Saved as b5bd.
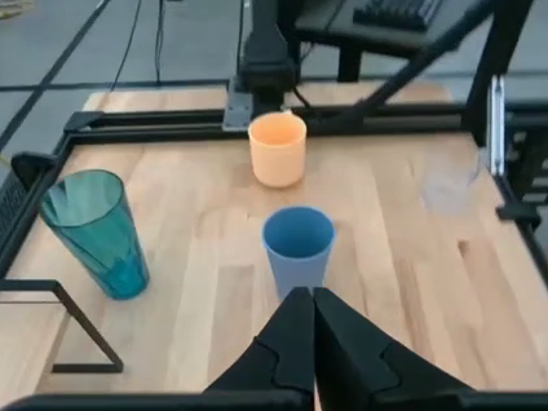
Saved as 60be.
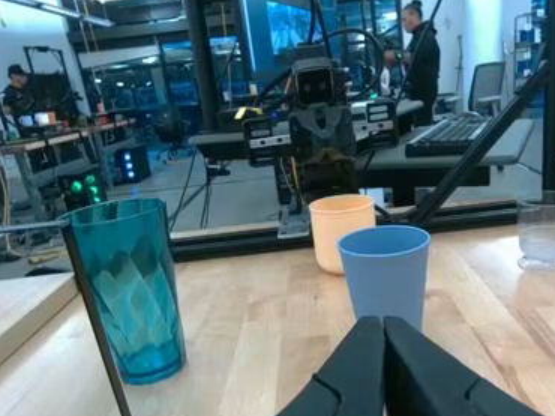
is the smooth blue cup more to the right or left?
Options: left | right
right
